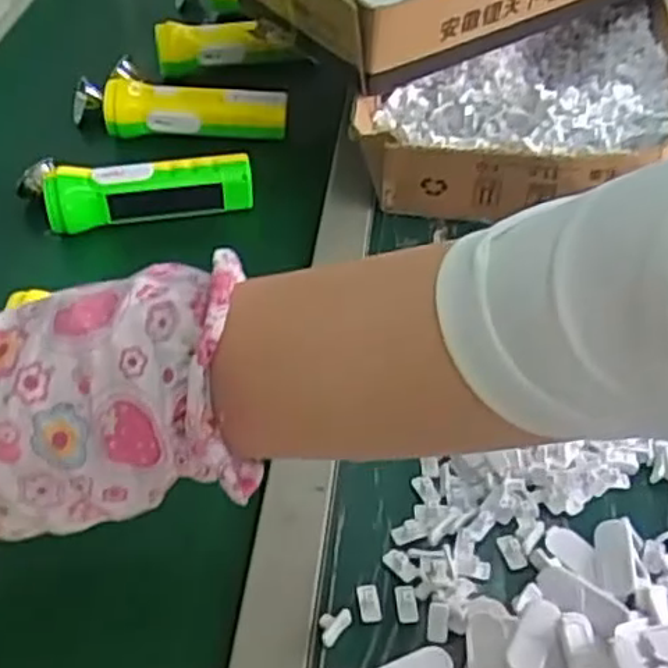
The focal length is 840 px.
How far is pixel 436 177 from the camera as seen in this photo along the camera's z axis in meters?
0.642

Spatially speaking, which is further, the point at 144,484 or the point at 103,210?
the point at 103,210

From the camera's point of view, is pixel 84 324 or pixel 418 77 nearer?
pixel 84 324

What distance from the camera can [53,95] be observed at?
5.966 ft

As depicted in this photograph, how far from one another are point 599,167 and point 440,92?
0.588 feet

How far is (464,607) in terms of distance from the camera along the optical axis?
0.431 meters

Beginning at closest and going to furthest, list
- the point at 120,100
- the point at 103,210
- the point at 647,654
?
the point at 647,654, the point at 103,210, the point at 120,100

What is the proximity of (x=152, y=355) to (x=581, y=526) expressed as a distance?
0.274 m

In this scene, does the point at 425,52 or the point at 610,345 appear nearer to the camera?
the point at 610,345

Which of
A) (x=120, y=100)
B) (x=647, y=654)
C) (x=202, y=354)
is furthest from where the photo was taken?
(x=120, y=100)

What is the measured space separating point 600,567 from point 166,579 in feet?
0.773

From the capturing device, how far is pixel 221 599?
42.7cm

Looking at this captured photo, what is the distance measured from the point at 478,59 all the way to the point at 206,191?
0.264 metres

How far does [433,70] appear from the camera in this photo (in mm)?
701

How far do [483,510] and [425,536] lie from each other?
3.7 cm

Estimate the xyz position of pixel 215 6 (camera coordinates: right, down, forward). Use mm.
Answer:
(-137, -371, 973)

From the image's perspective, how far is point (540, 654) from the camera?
1.334 feet

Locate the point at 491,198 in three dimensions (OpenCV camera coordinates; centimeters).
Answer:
(11.9, -10.2, 65.1)

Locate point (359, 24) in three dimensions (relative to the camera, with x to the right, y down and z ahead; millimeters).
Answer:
(18, -224, 626)

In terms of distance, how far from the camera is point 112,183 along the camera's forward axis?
0.668 meters

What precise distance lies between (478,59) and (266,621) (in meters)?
0.518

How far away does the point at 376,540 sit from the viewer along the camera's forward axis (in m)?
0.478

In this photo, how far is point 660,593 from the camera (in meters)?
0.435
